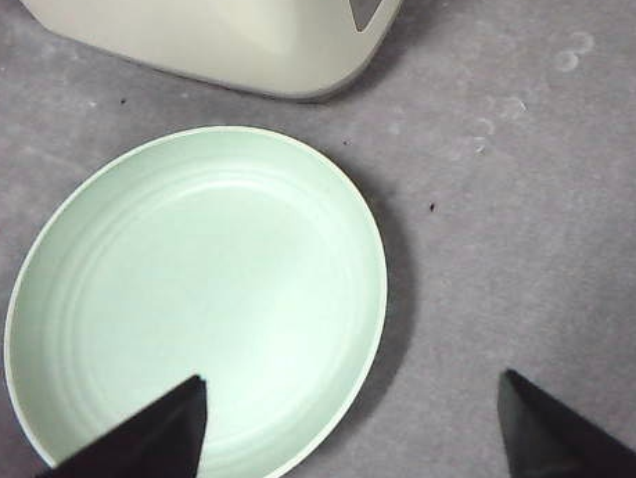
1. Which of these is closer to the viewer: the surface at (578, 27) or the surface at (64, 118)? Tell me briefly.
the surface at (578, 27)
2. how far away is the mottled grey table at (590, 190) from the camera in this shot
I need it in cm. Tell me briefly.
32.3 centimetres or so.
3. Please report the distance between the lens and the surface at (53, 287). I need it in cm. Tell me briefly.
Maybe 34.8 centimetres.
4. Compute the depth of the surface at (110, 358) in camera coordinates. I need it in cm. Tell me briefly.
The depth is 33.8 centimetres.
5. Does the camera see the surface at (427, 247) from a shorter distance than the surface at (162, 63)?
Yes
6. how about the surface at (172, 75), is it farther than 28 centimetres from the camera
Yes
